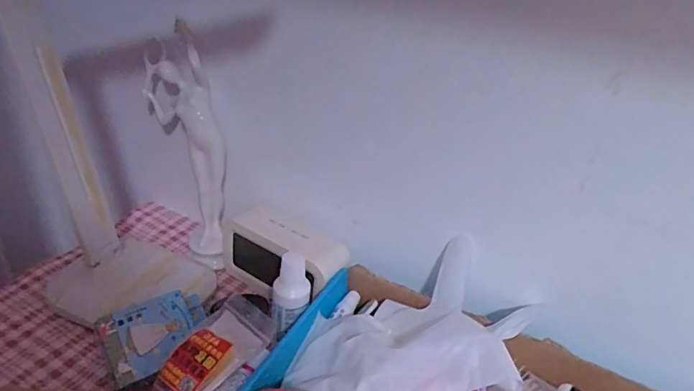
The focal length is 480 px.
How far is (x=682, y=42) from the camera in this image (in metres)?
0.299

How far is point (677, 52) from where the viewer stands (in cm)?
30.4

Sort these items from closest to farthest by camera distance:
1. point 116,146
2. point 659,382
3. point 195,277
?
point 659,382 → point 195,277 → point 116,146

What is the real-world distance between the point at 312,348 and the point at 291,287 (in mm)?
55

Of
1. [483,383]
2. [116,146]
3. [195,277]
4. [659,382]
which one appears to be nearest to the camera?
[483,383]

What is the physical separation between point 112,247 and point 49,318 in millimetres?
85

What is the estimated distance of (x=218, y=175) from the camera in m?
0.512

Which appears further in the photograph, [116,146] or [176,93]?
[116,146]

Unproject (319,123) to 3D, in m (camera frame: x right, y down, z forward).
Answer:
(-0.030, -0.078, 0.521)

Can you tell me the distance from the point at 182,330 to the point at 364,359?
6.47 inches

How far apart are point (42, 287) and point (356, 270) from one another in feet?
1.072

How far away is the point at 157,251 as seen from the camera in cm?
52.9

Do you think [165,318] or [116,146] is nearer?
[165,318]

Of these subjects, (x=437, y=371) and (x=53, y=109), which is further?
(x=53, y=109)

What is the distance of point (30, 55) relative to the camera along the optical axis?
0.397 m

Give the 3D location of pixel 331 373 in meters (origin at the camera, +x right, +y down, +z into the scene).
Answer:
(-0.012, 0.141, 0.380)

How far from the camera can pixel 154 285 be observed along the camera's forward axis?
485mm

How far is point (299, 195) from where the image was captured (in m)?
0.542

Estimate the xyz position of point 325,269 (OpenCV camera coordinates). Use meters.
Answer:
(-0.021, 0.071, 0.464)

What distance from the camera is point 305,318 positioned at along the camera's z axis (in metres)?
0.414

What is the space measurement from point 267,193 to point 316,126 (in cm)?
10.2

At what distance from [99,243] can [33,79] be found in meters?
0.168

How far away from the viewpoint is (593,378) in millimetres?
404
